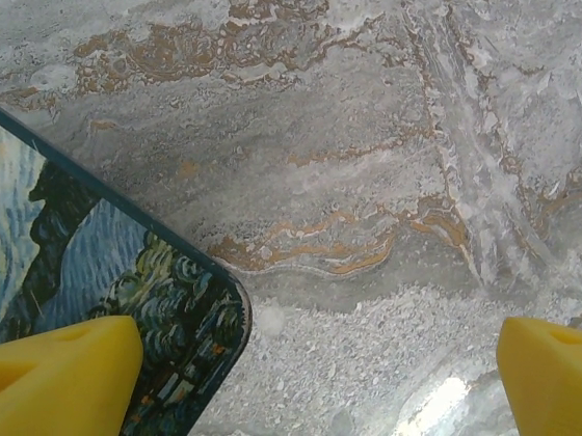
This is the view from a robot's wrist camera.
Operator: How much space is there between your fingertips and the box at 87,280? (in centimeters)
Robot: 5.3 cm
